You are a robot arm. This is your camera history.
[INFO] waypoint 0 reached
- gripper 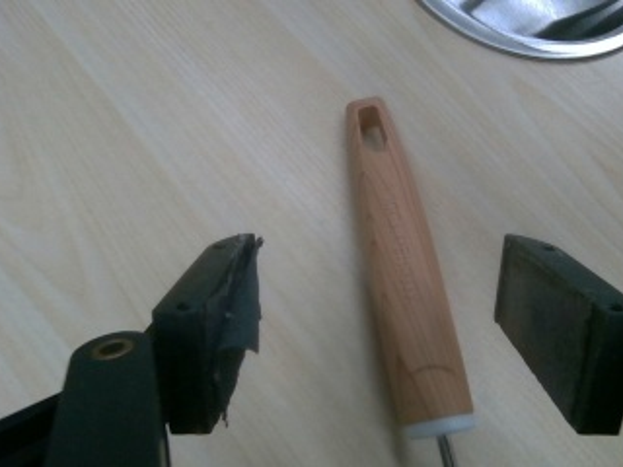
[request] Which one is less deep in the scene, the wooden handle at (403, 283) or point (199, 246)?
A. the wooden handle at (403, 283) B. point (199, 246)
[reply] A
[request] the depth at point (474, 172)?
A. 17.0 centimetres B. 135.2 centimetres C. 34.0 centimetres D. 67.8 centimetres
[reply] A
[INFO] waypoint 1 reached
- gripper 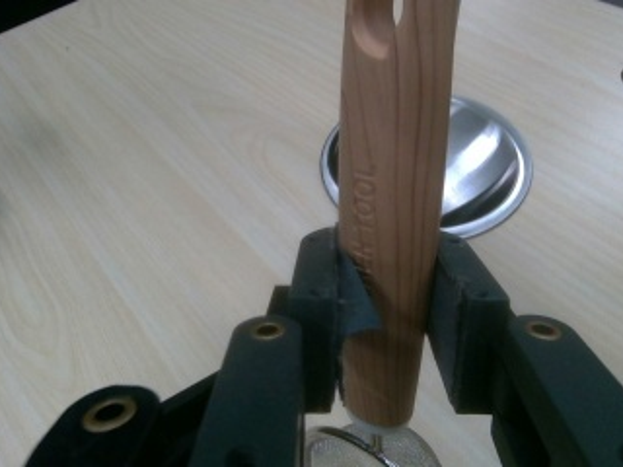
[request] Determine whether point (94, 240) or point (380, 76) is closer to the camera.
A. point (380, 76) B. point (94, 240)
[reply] A
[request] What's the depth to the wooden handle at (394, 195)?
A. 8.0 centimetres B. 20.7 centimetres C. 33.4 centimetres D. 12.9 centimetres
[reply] A
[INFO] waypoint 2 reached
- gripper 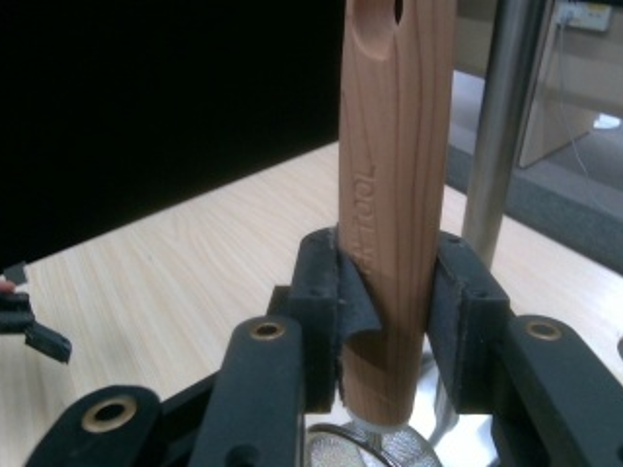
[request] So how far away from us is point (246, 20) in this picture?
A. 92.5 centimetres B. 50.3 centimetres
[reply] A
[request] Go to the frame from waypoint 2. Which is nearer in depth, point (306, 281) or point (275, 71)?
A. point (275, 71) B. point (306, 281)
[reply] B
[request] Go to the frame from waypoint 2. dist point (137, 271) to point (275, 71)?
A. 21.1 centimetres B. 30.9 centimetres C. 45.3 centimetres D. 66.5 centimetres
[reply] D
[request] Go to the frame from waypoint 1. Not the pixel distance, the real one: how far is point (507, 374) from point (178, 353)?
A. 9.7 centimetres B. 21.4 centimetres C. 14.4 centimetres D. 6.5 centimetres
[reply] B
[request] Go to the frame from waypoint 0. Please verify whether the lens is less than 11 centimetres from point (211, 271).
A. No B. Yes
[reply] B
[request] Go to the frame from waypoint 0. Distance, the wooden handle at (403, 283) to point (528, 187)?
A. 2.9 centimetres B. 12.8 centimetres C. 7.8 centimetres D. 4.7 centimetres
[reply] C
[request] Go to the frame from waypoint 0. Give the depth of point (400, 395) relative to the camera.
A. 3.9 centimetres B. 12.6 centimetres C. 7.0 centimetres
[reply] B
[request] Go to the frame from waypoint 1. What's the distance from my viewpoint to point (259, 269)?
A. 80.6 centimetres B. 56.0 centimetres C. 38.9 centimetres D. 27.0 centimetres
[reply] D
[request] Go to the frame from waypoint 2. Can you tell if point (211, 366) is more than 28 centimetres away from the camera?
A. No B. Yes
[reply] B
